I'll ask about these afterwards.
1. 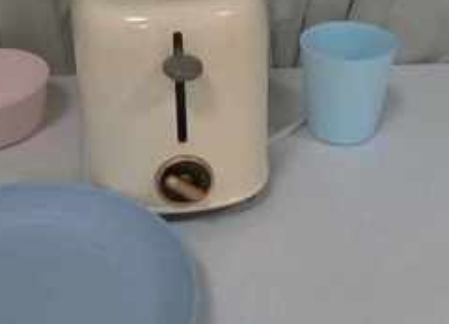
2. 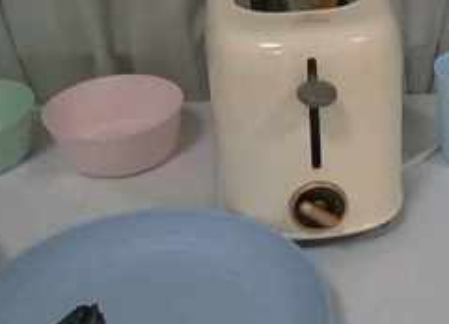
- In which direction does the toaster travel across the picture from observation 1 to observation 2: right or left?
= right
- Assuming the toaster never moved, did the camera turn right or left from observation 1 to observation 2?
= left
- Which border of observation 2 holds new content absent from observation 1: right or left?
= left
